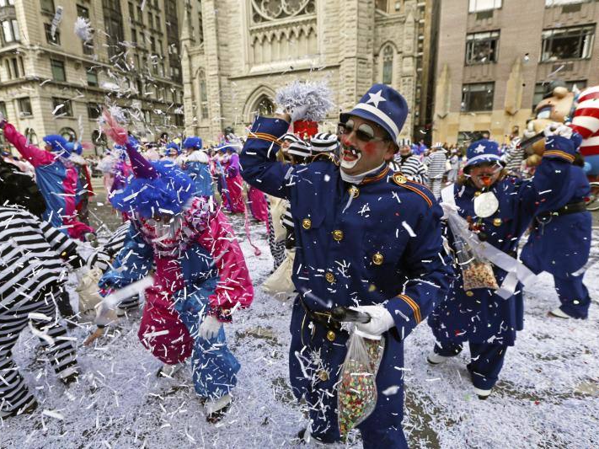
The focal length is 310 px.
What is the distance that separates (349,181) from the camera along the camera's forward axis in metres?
1.76

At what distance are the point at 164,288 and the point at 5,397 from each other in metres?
1.67

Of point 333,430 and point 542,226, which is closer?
point 333,430

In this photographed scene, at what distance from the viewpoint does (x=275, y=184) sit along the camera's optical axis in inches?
76.0

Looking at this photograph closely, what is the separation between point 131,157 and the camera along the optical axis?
6.78 feet

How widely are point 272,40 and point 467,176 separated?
93.3ft

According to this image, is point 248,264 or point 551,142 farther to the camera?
point 248,264

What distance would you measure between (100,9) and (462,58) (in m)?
22.5

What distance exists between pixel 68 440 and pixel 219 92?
94.0 feet

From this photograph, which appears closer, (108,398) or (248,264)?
(108,398)

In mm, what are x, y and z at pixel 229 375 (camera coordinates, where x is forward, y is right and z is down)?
(2638, -605, 1292)

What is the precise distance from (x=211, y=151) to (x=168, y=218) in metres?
9.99

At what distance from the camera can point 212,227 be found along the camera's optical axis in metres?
2.49

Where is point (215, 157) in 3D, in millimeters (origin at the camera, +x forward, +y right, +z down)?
(10755, -2971, -2358)

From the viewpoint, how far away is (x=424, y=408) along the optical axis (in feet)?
9.20

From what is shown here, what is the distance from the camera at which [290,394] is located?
295 centimetres

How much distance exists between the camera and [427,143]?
2812cm

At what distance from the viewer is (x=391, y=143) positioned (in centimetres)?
173

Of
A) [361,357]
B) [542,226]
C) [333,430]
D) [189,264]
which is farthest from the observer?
[542,226]

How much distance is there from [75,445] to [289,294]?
280cm

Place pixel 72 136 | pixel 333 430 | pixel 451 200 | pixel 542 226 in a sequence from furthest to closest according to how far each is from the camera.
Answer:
pixel 72 136, pixel 542 226, pixel 451 200, pixel 333 430

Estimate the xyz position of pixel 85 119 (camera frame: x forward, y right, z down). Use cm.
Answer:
(2908, -2070, -1016)

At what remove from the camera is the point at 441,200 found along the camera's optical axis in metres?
3.29
